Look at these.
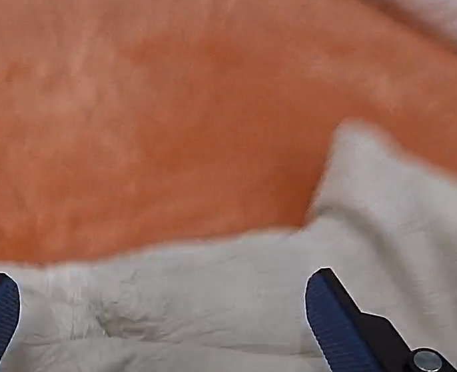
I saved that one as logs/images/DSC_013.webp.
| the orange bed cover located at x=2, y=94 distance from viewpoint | 25.1 cm |
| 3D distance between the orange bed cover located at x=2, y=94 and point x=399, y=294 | 27.6 cm |
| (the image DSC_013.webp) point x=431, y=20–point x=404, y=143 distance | 38.3 cm |
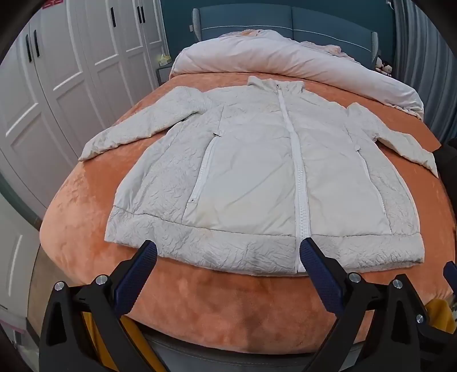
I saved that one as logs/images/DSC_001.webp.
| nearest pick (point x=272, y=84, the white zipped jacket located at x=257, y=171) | the white zipped jacket located at x=257, y=171 |
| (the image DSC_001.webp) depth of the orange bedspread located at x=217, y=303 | 16.8 cm |
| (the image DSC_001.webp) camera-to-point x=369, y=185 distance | 18.9 cm |
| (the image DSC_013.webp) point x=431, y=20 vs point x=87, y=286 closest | point x=87, y=286 |
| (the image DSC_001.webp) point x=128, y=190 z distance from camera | 21.8 cm |
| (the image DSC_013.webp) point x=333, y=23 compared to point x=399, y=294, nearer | point x=399, y=294 |
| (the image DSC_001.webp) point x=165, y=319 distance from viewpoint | 15.8 cm |
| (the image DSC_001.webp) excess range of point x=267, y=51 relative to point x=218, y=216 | 52.3 cm |
